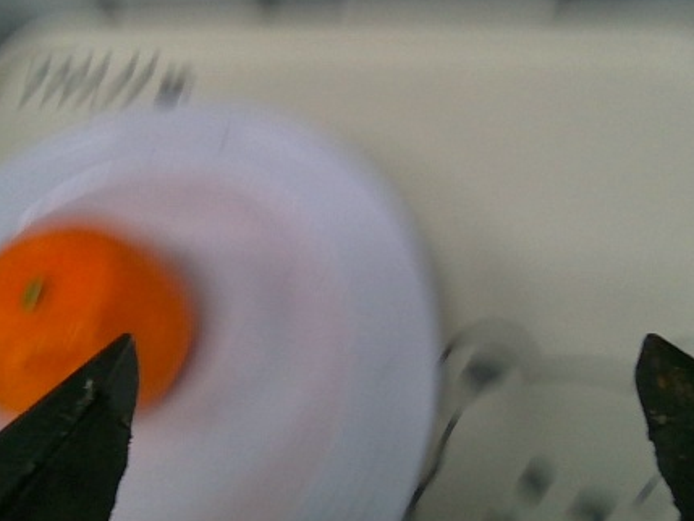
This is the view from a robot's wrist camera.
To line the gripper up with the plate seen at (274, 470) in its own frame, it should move 2.5 centimetres left and 12.3 centimetres down.
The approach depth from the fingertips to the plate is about 7.3 centimetres.
